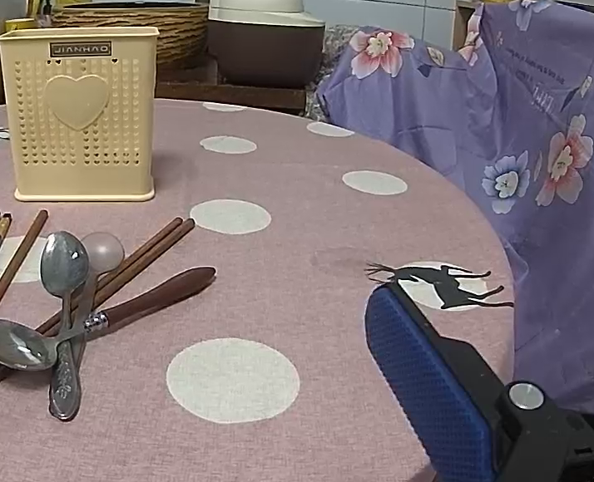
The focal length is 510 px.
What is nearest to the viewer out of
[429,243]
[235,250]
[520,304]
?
[235,250]

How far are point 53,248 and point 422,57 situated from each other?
0.850 meters

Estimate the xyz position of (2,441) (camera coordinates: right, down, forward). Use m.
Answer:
(-0.130, 0.103, 0.202)

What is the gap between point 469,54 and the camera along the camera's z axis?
113.5 centimetres

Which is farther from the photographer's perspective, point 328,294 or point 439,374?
point 328,294

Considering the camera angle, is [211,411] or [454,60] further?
[454,60]

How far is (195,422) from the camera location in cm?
24.2

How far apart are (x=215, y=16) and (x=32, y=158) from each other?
621 mm

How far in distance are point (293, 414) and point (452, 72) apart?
0.910m

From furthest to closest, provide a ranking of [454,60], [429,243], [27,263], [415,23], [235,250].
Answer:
[415,23]
[454,60]
[429,243]
[235,250]
[27,263]

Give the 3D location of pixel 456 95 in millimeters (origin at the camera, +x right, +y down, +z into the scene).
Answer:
(341, -280, 996)

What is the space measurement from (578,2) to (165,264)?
104.0 centimetres

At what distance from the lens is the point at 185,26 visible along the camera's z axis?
39.08 inches

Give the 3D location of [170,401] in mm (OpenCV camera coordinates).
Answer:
(-61, 85, 252)

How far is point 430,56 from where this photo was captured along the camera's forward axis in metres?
0.973

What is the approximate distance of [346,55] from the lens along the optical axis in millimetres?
987

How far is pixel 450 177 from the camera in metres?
0.945

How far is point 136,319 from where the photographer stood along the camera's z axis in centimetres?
30.8

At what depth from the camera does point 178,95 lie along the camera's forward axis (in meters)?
0.954

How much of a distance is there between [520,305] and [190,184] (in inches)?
25.93

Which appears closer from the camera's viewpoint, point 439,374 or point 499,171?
point 439,374

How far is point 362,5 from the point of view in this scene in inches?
52.94

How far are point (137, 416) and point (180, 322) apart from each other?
8.3cm
